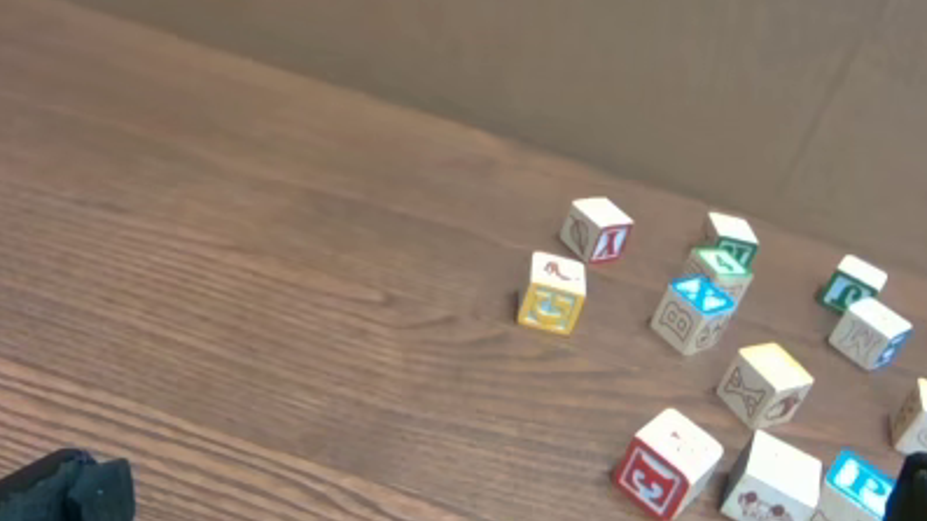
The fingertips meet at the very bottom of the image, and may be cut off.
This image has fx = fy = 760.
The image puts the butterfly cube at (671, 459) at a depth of 31 centimetres.
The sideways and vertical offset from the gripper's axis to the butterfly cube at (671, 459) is 8 centimetres right and 15 centimetres down.
